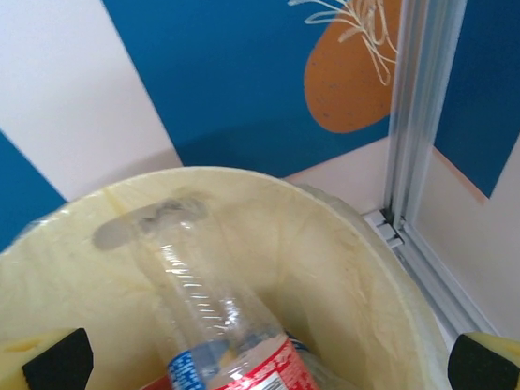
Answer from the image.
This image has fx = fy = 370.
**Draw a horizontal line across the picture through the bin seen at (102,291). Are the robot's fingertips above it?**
No.

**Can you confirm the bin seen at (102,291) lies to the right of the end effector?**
No

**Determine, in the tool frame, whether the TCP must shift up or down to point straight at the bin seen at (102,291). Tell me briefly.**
Shift down.

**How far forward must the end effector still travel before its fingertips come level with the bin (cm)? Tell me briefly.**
16.7 centimetres along the approach axis.

